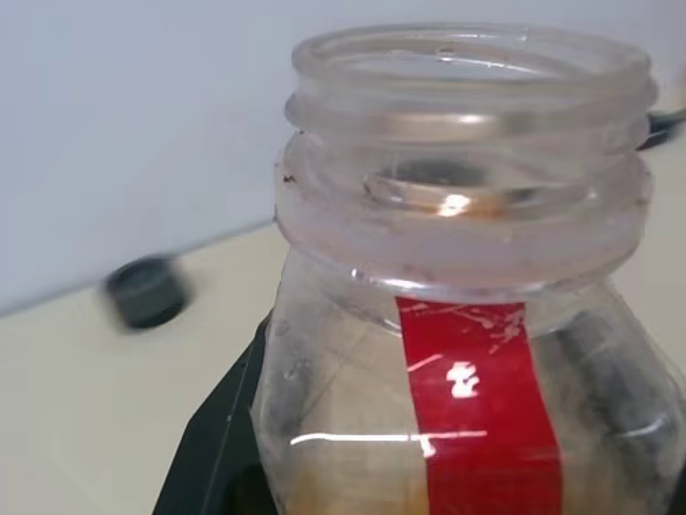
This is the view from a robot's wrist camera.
[request] What's the range from the camera to point 185,490? Round it.
[reply] 6 cm
[request] between point 200,460 and point 108,340 which is further from camera
[reply] Point 108,340
[request] Which object has the greater depth, point 120,320 or point 229,416?
[reply] Point 120,320
[request] Can you tell how far point 7,313 is from the camera? Round it.
[reply] 51 cm
[request] Please compute the straight-line distance between point 7,313 and point 185,490. Round it.
[reply] 53 cm
